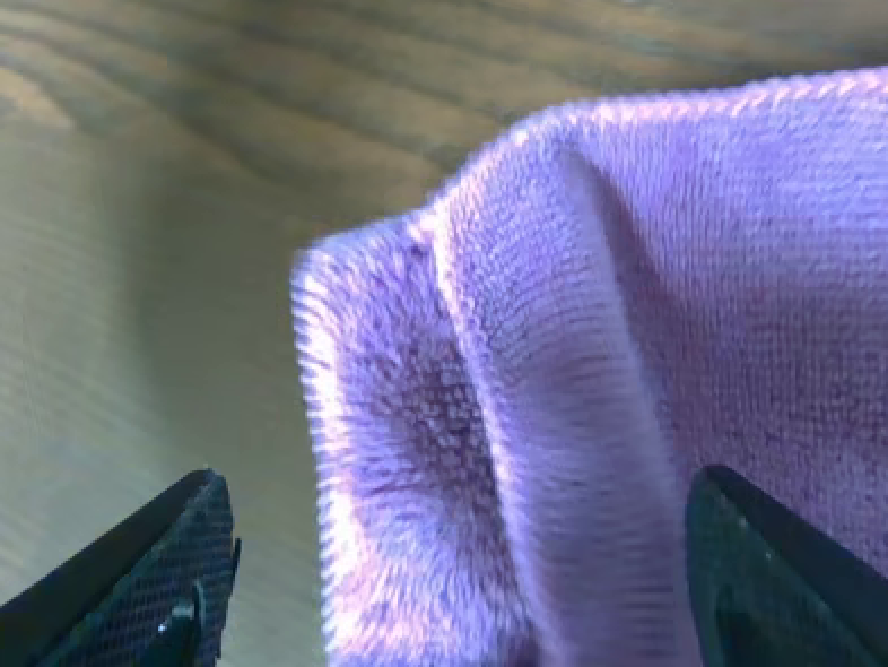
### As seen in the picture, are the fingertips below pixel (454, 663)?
No.

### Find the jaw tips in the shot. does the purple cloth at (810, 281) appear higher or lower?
The purple cloth at (810, 281) is higher in the shot.

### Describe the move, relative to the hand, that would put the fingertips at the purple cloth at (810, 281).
Should be 66 mm right, 12 mm up and 48 mm forward.

